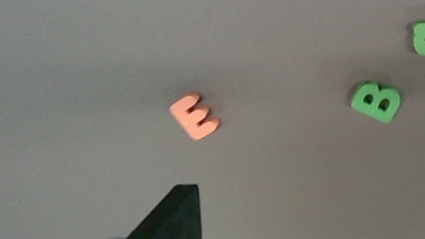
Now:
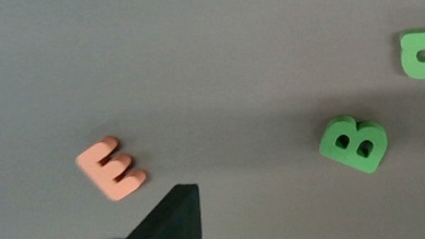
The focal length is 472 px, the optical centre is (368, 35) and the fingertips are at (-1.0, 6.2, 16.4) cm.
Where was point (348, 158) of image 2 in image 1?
[371, 111]
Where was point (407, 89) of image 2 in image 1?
[416, 62]
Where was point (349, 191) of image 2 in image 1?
[370, 136]
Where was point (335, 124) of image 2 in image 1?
[363, 86]
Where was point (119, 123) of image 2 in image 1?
[202, 81]
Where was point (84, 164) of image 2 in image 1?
[175, 111]
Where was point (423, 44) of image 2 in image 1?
out of view
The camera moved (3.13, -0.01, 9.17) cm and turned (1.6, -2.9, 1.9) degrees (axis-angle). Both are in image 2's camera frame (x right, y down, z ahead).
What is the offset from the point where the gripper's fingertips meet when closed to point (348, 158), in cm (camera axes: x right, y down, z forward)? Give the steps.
Match in image 1: (371, 111)
Lens distortion: small
Corrected for the turn = (371, 111) rotated by (-1.6, 2.9, -1.9) degrees = (398, 124)
Disparity in x = 398 − 348 = 50 px
Pixels from centre = 398 − 368 = 30 px
Depth = (focal length × move right − pixels from centre × move ahead) / disparity = (472 × 3.13 − 30 × 9.17) / 50 = (1477.36 − 275.1) / 50 = 1202.26 / 50 = 24.0 cm
Right of the camera = (x − centre x) × depth / focal length = (348 − 368) × 24.0 / 472 = -1.0 cm
Down from the camera = (y − centre y) × depth / focal length = (158 − 35) × 24.0 / 472 = 6.3 cm
Offset = (right, down, depth) − fingertips = (-1.0, 6.3, 24.0) − (-1.0, 6.2, 16.4) = (0.0, 0.1, 7.6) cm
If I closed now, would that point be between the fingertips? no
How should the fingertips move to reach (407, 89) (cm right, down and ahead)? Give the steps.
Match in image 1: (416, 62)
Lens distortion: small
Corrected for the turn = (416, 62) rotated by (-1.6, 2.9, -1.9) degrees = (441, 73)
Disparity in x = 441 − 407 = 34 px
Pixels from centre = 441 − 368 = 73 px
Depth = (focal length × move right − pixels from centre × move ahead) / disparity = (472 × 3.13 − 73 × 9.17) / 34 = (1477.36 − 669.41) / 34 = 807.95 / 34 = 23.8 cm
Right of the camera = (x − centre x) × depth / focal length = (407 − 368) × 23.8 / 472 = 2.0 cm
Down from the camera = (y − centre y) × depth / focal length = (89 − 35) × 23.8 / 472 = 2.7 cm
Offset = (right, down, depth) − fingertips = (2.0, 2.7, 23.8) − (-1.0, 6.2, 16.4) = (3.0, -3.5, 7.4) cm
If I closed now, would that point be between the fingertips? no
